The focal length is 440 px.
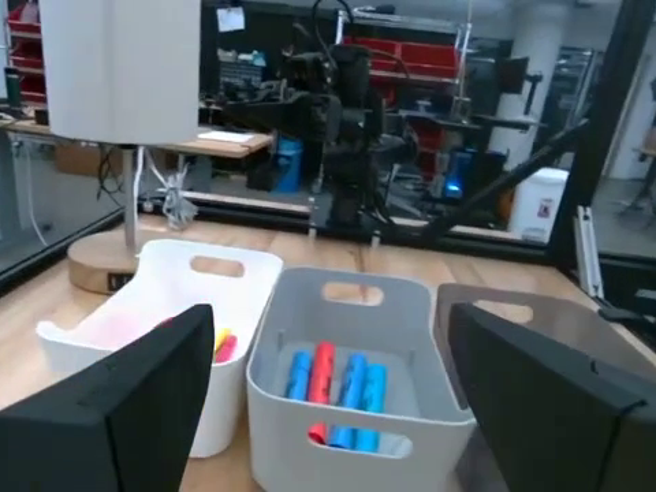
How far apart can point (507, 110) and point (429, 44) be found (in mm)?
814

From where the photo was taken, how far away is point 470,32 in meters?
3.652

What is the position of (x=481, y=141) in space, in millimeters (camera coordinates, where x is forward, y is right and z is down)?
(3603, 1211, -829)

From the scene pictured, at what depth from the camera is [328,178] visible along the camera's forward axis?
745mm

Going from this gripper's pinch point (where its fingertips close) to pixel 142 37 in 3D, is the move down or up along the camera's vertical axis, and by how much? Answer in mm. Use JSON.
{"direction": "up", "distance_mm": 215}

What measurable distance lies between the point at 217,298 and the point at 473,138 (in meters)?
3.508

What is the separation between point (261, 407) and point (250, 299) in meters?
0.211

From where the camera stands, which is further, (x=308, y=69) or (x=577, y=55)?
(x=577, y=55)

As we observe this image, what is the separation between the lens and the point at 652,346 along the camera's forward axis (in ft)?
1.732

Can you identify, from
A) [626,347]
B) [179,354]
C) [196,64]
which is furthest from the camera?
[196,64]

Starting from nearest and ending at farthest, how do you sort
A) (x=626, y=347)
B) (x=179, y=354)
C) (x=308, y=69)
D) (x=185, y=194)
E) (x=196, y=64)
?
(x=179, y=354), (x=626, y=347), (x=196, y=64), (x=308, y=69), (x=185, y=194)

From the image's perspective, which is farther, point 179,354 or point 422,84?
point 422,84

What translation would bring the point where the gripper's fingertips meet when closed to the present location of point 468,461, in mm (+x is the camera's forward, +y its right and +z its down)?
(205, 96, 131)

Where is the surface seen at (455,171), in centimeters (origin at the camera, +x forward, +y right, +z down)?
(364.0, 101.9, -59.8)

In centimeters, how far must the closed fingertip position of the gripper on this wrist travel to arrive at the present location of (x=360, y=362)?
28.5

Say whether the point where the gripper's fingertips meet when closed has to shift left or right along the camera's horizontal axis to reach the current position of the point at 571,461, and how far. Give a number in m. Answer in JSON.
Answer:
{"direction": "right", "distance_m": 0.035}

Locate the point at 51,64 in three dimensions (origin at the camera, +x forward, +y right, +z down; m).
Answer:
(0.405, -0.266, -0.174)

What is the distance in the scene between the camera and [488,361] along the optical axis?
0.091m

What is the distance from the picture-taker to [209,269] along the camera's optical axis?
44.6cm

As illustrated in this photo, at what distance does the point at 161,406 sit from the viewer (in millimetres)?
72

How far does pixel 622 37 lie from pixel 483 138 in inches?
121.85

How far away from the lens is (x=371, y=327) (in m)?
0.430

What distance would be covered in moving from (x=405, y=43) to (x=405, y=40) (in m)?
0.021

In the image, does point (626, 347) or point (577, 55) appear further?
point (577, 55)

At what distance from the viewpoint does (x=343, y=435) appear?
0.303m

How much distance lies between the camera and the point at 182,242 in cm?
43.0

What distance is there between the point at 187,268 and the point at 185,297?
33mm
